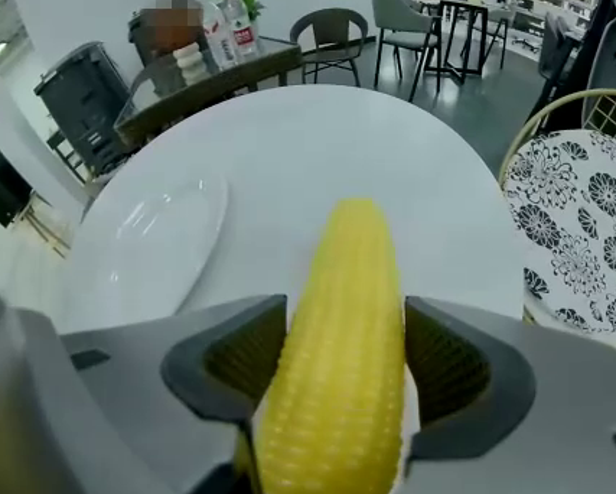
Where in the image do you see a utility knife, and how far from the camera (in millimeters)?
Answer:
There isn't a utility knife in this view.
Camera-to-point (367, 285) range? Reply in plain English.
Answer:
About 106 millimetres.
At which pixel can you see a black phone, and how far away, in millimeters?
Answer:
The camera can't see the black phone from here.
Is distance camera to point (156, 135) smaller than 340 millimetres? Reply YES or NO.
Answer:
NO
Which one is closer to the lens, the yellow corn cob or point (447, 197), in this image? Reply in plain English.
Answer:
The yellow corn cob is nearer.
